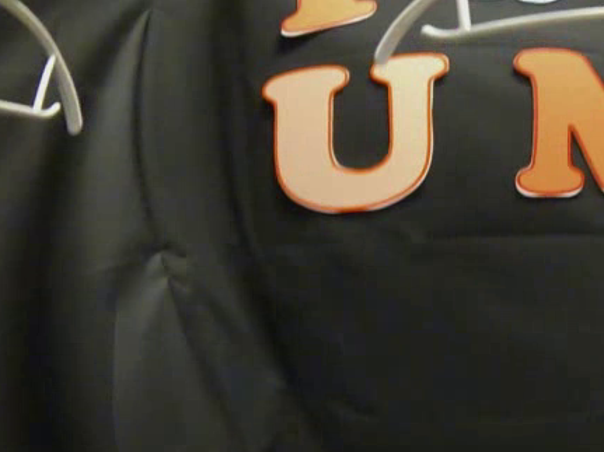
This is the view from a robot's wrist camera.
Nearer to camera: point (x=488, y=260), or point (x=145, y=196)?
A) point (x=145, y=196)
B) point (x=488, y=260)
B) point (x=488, y=260)

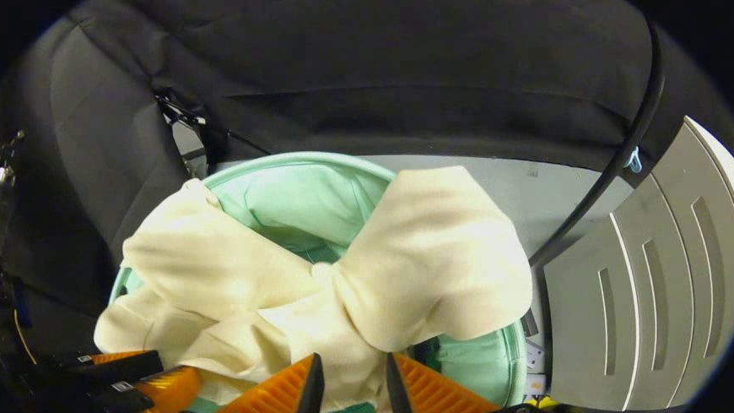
Nearer to camera: point (x=378, y=84), or point (x=435, y=277)?
A) point (x=435, y=277)
B) point (x=378, y=84)
A) point (x=435, y=277)

